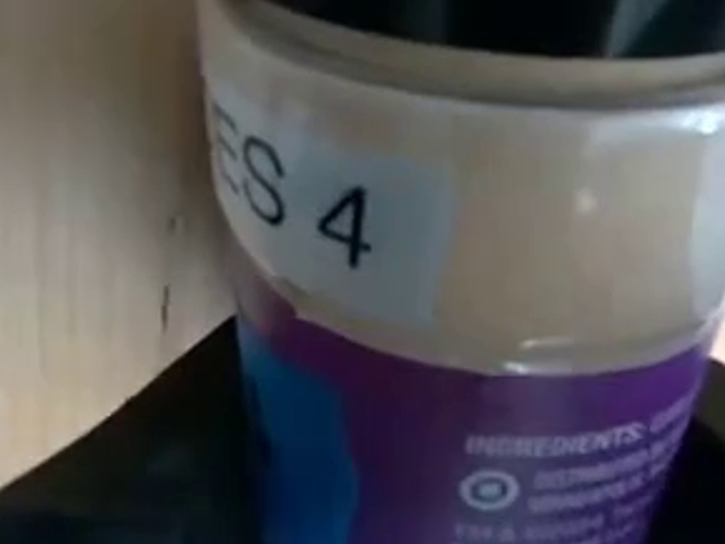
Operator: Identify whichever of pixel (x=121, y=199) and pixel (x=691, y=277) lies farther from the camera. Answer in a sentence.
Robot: Pixel (x=121, y=199) is the farther one.
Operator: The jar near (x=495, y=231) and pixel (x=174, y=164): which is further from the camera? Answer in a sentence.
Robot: I'd go with pixel (x=174, y=164).
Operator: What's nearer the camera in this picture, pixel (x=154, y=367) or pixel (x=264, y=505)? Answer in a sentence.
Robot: Pixel (x=264, y=505) is nearer the lens.
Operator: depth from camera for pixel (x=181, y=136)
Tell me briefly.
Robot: Approximately 0.094 metres.
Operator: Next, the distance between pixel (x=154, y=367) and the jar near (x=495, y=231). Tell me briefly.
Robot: Just about 0.074 metres.
